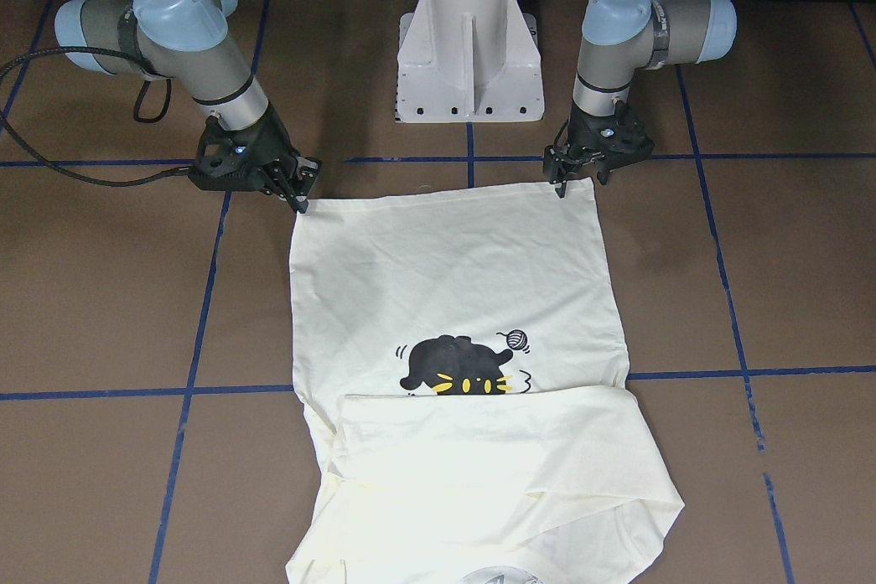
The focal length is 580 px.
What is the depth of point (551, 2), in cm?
118.2
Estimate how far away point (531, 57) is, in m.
1.067
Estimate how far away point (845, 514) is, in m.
0.780
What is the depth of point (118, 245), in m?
0.896
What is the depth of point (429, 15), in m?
0.956
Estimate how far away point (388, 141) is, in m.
1.010
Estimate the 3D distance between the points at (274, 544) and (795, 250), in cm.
89.4
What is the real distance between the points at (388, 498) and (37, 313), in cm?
59.1
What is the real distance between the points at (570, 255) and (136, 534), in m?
0.702
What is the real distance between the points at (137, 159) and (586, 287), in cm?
77.8
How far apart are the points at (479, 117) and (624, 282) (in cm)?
39.6
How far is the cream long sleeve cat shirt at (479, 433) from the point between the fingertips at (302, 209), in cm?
42.6
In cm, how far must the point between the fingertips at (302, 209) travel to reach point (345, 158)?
16.3
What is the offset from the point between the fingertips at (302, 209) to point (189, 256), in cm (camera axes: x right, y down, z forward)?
-18.4, 6.9, 2.6
